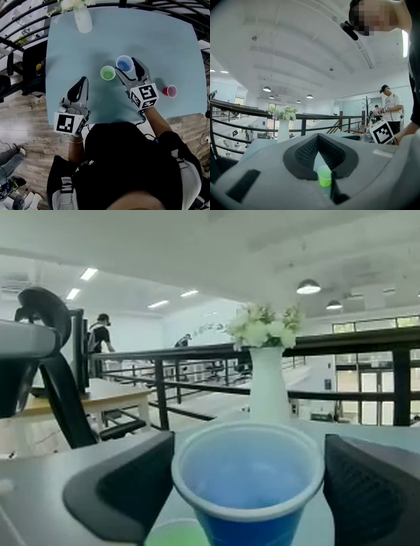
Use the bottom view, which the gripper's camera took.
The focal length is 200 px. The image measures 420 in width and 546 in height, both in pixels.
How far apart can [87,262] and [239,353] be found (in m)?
2.832

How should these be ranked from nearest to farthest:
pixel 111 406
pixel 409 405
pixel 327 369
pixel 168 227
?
1. pixel 409 405
2. pixel 111 406
3. pixel 168 227
4. pixel 327 369

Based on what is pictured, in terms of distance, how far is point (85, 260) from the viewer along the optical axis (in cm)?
244.2

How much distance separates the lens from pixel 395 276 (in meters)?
3.807

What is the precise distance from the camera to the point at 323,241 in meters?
3.626

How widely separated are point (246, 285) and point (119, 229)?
3399mm

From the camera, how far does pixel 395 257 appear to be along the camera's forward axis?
334.0 centimetres

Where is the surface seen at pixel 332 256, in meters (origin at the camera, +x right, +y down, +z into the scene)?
(3.104, -3.082, 4.038)

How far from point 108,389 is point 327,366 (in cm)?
766.7

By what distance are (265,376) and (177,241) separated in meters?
3.932

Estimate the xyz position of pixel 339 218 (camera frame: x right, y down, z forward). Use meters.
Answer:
(2.520, -3.161, 2.784)

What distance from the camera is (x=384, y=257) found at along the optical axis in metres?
3.485

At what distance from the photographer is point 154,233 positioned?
9.854ft

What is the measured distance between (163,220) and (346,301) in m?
5.706

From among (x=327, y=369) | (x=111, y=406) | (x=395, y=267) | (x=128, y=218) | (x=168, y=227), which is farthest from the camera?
(x=327, y=369)

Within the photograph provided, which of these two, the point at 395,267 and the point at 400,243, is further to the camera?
the point at 395,267

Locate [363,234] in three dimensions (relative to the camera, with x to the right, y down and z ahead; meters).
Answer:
(3.371, -3.133, 3.030)

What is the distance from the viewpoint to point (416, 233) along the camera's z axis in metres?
2.368

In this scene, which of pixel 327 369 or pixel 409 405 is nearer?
pixel 409 405

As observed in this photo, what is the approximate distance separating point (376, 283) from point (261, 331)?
6457 mm

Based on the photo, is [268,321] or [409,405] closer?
[268,321]

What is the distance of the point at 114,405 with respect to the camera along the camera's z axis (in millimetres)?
1204

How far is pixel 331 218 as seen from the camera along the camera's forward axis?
2876mm
